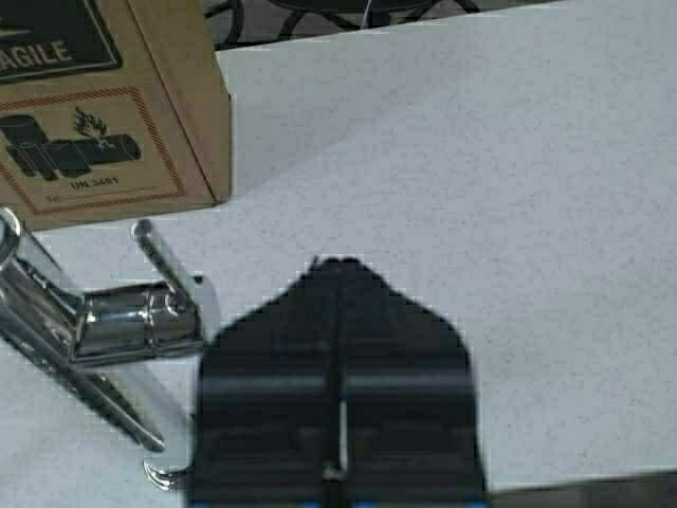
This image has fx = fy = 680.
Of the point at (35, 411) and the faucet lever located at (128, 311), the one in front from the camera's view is the faucet lever located at (128, 311).
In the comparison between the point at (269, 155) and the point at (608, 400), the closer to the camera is the point at (608, 400).
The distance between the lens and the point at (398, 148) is 23.2 inches.
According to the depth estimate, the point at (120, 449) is 18.1 inches from the camera.
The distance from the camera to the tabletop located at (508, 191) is 21.8 inches.
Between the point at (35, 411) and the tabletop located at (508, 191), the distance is 15.4 inches.
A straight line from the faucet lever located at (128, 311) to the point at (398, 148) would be 13.4 inches long.
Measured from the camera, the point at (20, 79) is 17.2 inches away.
